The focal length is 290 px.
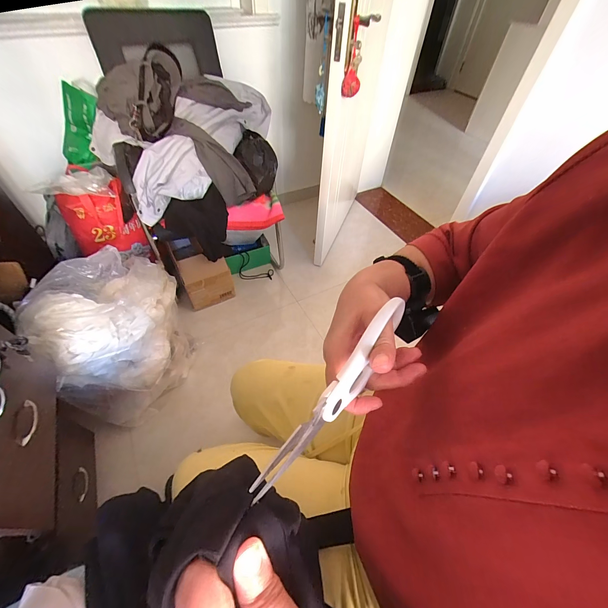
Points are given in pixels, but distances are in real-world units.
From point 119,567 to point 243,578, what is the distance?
400mm

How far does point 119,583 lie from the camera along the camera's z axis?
0.384 metres

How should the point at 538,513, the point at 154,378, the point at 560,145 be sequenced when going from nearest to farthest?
the point at 538,513
the point at 154,378
the point at 560,145

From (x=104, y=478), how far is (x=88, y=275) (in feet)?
2.024

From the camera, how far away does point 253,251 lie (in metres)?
1.492

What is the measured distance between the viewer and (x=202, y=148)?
93.7 centimetres

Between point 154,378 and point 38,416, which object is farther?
point 154,378

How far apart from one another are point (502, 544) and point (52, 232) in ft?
4.590

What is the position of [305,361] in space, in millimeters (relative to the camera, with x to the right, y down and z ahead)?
(7, 252, 1254)

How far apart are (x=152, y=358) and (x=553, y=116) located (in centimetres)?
158.7

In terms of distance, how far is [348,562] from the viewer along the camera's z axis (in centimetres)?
34.4

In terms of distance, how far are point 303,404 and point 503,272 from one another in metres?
0.399

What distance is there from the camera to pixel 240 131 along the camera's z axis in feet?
3.310

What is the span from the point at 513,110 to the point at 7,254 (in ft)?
5.738

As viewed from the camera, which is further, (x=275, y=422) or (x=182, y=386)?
(x=182, y=386)

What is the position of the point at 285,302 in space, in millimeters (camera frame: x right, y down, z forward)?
(-95, -10, 1457)

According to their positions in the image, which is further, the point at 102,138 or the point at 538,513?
the point at 102,138

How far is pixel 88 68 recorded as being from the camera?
942 mm

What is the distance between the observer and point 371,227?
1.822m

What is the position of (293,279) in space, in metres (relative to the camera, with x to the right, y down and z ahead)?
(-0.056, -0.132, 1.541)

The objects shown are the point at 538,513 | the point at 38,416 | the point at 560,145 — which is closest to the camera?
the point at 538,513

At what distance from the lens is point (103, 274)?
0.833 m

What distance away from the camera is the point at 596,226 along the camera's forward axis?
195 mm
